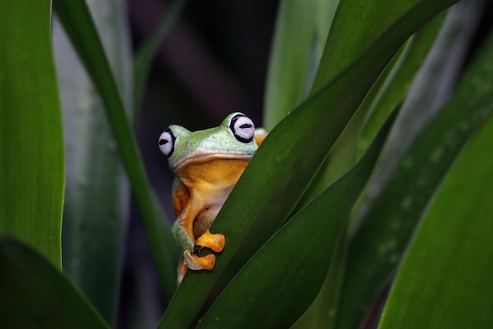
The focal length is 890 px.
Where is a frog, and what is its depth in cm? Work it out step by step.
Position in the image: (205, 181)
Opposite edges: (180, 281), (227, 115)
Size in pixels = √((227 - 180)² + (281 - 115)²) = 173 px
Real size ≈ 4.0 cm
Depth = focal length × real size / size in pixels = 890 × 4.0 / 173 = 20.6 cm
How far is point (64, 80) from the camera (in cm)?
25.4
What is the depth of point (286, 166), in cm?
16.0
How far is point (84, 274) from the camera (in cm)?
23.5
